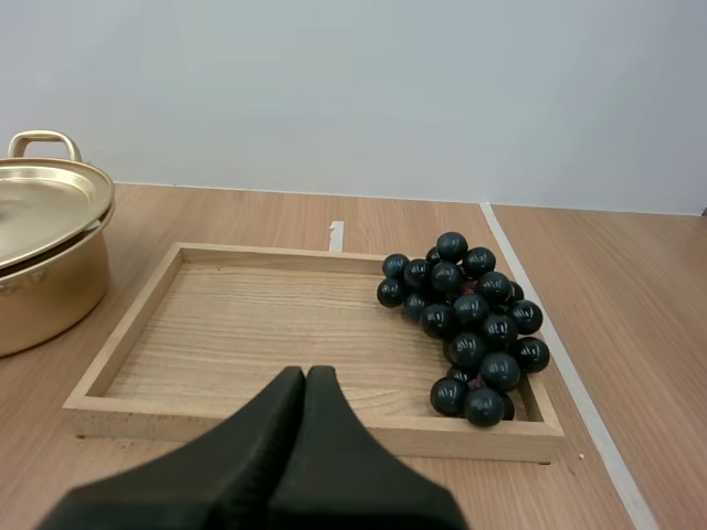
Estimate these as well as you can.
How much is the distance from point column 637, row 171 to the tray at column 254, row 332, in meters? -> About 0.439 meters.
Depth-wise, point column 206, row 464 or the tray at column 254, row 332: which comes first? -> point column 206, row 464
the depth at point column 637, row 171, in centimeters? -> Roughly 46.2 centimeters.
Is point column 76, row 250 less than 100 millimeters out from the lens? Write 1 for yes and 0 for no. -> 0
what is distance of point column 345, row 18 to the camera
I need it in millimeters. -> Close to 379 millimeters.
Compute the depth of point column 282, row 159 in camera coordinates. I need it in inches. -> Close to 18.1 inches.
